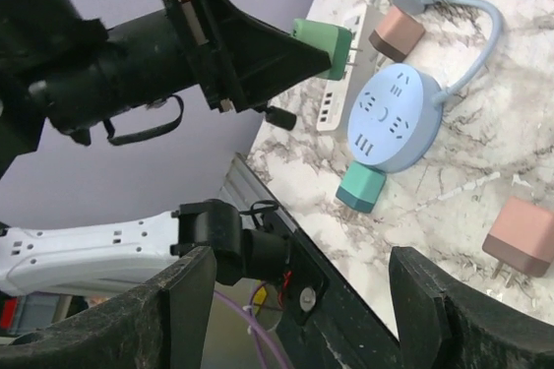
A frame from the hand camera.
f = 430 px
Which way should the round blue socket hub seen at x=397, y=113 slide to reach the farther side edge of the photo, left or right? left
Suppose the round blue socket hub gets bumped rightward in the photo. Does that move it toward the centre? no
